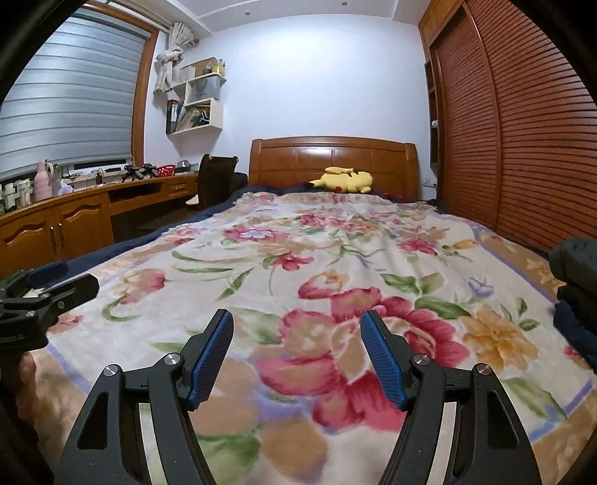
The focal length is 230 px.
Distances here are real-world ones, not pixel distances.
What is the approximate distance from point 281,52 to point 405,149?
1974mm

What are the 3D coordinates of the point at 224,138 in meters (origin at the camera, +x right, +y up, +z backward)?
(-0.909, 1.343, -2.532)

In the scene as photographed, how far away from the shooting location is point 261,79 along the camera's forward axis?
2267mm

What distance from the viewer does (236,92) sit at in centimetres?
234.6

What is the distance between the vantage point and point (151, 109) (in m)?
1.99

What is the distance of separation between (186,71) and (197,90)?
35.2 centimetres

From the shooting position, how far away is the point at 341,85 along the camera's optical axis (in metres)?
2.19

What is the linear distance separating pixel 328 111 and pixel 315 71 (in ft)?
1.90

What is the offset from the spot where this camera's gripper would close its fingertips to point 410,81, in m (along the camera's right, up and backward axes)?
(1.372, 2.072, -1.897)

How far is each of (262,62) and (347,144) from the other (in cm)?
155.5

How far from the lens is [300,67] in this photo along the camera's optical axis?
217.1cm

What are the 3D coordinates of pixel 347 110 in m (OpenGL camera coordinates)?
(0.570, 1.565, -2.275)

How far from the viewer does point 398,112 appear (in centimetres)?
218.7

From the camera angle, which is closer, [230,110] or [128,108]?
[128,108]

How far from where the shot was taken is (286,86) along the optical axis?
89.32 inches

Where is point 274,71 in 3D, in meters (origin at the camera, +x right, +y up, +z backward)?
(-0.286, 2.165, -2.218)

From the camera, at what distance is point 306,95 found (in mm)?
2276

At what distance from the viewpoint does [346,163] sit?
2.40m

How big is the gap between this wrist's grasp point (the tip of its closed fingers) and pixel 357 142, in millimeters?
2587

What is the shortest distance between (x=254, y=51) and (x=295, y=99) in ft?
3.24

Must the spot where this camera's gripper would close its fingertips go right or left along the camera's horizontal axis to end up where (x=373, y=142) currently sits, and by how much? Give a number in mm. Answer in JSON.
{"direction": "right", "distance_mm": 838}

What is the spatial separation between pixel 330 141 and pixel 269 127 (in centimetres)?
72.5
